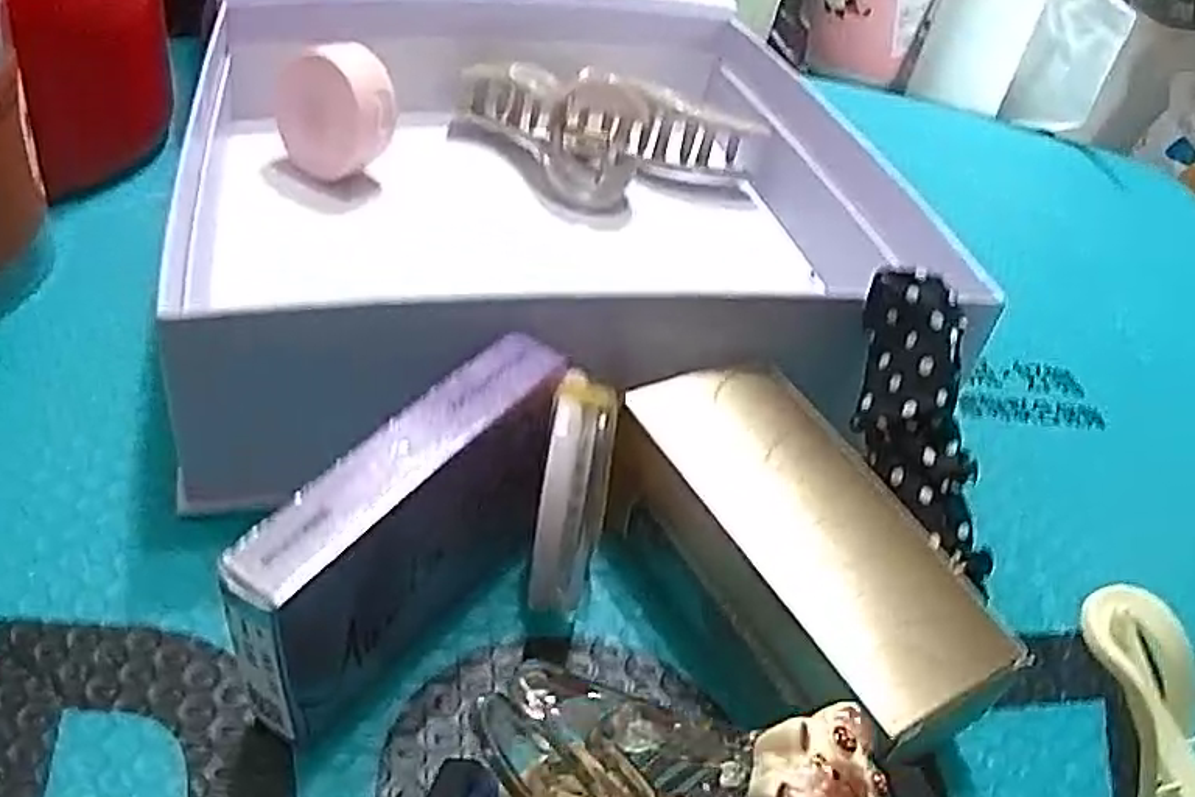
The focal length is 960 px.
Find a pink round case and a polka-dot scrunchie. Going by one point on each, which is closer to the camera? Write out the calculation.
Pink round case: at (338, 106), depth ≈ 29.7 cm
Polka-dot scrunchie: at (918, 402), depth ≈ 22.3 cm
Compare the depths: 22.3 < 29.7
Closer: polka-dot scrunchie
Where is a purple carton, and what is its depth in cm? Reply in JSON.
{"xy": [397, 526], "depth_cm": 17.5}
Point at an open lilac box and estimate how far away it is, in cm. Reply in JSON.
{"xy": [325, 380], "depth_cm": 20.4}
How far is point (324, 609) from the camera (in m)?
0.163
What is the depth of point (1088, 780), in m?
0.223
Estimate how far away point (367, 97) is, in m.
0.294
